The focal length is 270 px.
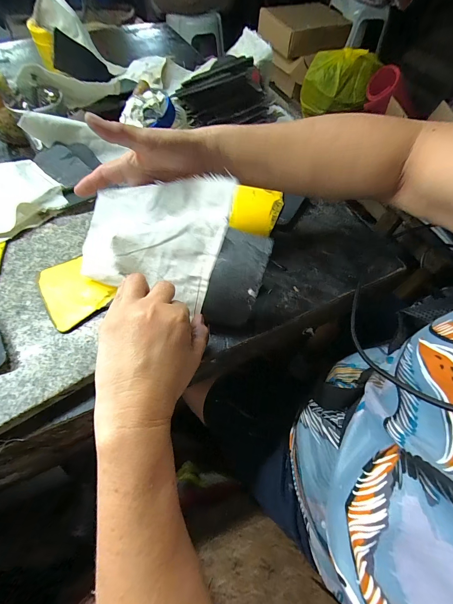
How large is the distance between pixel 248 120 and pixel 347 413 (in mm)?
466

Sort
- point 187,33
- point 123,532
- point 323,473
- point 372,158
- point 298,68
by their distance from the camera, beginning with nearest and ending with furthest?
point 123,532 → point 372,158 → point 323,473 → point 298,68 → point 187,33

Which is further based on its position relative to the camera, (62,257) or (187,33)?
(187,33)

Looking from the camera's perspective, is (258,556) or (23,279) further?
(258,556)

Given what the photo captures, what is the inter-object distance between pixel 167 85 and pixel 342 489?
707mm

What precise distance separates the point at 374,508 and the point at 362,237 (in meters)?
0.327

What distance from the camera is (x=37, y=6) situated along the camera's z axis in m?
0.504

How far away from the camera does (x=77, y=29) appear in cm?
55.8

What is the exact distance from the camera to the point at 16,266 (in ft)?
1.093

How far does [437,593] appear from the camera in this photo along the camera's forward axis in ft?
0.414

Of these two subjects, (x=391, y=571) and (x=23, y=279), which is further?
(x=23, y=279)

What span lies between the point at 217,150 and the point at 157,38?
0.751 metres

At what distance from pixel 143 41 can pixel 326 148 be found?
0.788m

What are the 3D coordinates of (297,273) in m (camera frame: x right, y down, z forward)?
(0.094, -0.038, 0.359)

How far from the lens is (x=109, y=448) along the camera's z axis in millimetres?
184

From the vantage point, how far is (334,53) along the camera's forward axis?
0.844 metres

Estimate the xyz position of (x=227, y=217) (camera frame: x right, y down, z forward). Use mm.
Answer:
(1, -88, 282)

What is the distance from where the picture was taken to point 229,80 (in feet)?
1.359

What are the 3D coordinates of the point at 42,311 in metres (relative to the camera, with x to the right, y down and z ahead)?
(-0.205, 0.010, 0.302)

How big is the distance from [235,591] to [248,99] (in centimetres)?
75.5

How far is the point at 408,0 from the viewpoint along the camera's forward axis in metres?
1.463

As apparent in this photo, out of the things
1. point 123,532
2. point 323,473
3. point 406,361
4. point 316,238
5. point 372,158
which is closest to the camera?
point 123,532

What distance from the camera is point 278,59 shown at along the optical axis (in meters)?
0.962
